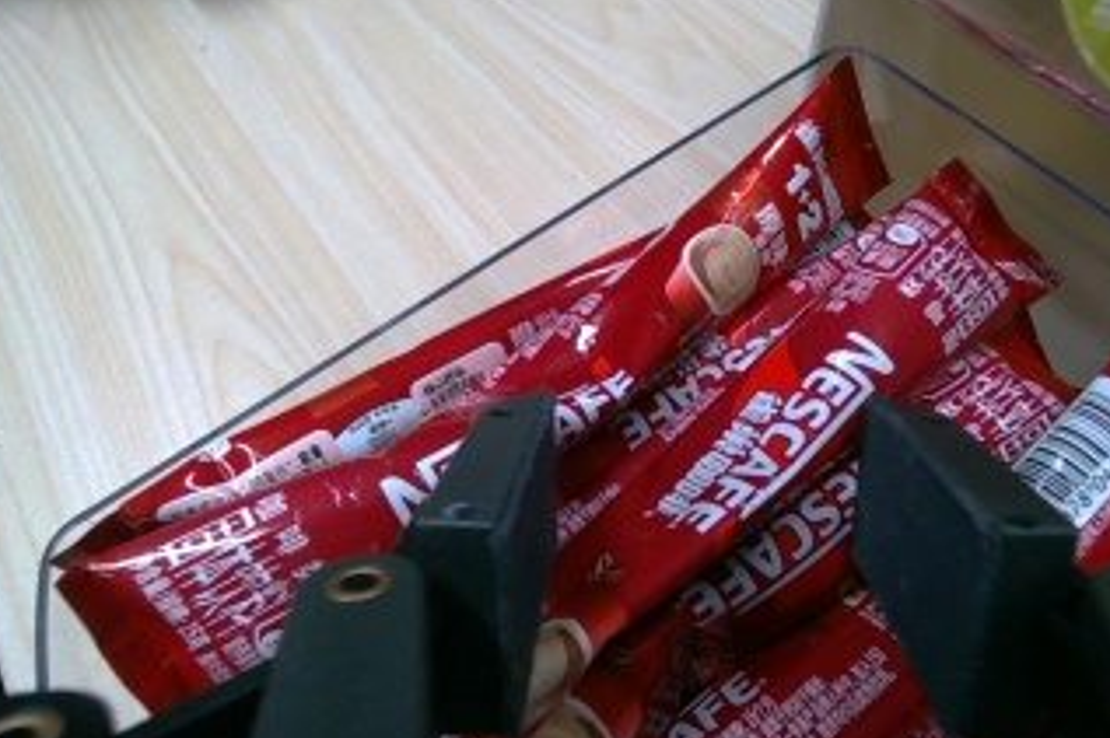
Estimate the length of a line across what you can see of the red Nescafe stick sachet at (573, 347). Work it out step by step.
Physical size ≈ 14.6 cm
Edges: (104, 652), (876, 151)
Size in the image = √((876 − 104)² + (652 − 151)²) = 920 px
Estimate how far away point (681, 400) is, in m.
0.12
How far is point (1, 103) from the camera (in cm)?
26.2
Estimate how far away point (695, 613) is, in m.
0.10
